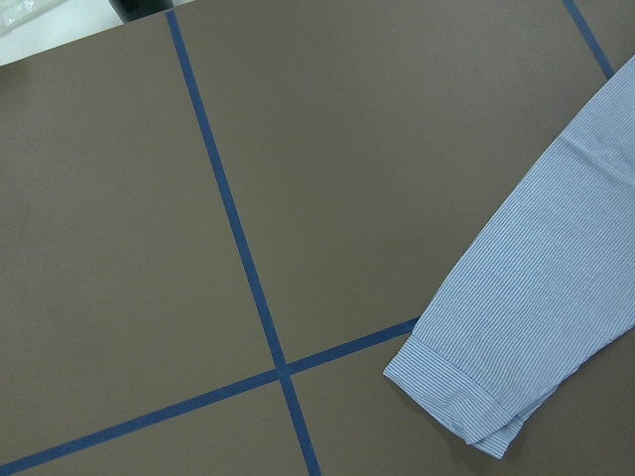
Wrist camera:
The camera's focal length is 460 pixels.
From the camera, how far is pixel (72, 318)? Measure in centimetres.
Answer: 42.9 cm, roughly.
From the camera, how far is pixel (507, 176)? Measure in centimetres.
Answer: 44.2 cm, roughly.
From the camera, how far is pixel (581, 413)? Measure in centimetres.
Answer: 39.2 cm, roughly.
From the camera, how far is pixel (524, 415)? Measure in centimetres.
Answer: 39.2 cm, roughly.
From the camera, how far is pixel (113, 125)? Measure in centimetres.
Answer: 47.2 cm, roughly.
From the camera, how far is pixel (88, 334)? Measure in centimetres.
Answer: 42.5 cm, roughly.
